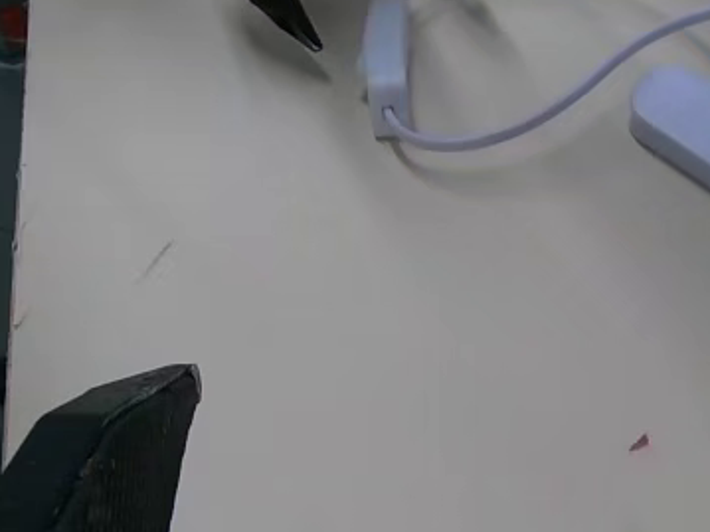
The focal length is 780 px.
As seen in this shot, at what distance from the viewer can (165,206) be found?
27.3 cm

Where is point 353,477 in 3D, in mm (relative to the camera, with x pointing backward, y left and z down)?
(-206, 0, 57)

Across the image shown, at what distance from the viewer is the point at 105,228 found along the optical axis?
0.267 m

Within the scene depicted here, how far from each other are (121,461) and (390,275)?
0.178 metres

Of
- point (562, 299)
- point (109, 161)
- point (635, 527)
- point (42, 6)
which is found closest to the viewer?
point (635, 527)

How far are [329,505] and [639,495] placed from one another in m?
0.083

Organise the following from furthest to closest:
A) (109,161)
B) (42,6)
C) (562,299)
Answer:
(42,6) → (109,161) → (562,299)

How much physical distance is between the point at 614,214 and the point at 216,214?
0.447 feet

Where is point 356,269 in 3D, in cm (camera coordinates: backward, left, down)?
(-25.2, -0.1, 0.2)

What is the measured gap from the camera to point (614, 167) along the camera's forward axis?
0.926 ft

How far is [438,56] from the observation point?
323 millimetres

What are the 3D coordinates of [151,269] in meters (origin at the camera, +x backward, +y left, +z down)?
(-0.255, 0.065, 0.002)

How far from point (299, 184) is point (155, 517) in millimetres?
200

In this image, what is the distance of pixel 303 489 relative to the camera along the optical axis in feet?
0.669

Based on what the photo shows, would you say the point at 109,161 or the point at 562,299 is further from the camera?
the point at 109,161

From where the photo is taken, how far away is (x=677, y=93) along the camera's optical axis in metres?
0.279

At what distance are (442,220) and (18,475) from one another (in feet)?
0.684

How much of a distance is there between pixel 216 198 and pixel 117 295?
49 mm

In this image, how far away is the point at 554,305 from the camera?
243 millimetres

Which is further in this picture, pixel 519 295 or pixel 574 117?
pixel 574 117

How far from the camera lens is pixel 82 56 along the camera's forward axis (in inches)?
12.91

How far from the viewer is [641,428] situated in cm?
21.4

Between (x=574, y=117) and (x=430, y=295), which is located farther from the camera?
(x=574, y=117)
